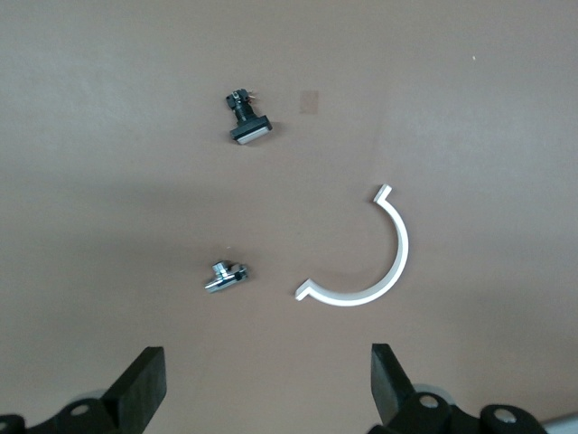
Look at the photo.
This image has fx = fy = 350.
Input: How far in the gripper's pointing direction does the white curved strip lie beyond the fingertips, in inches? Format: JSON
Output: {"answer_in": 12.4}
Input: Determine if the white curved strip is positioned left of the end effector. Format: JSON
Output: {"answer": false}
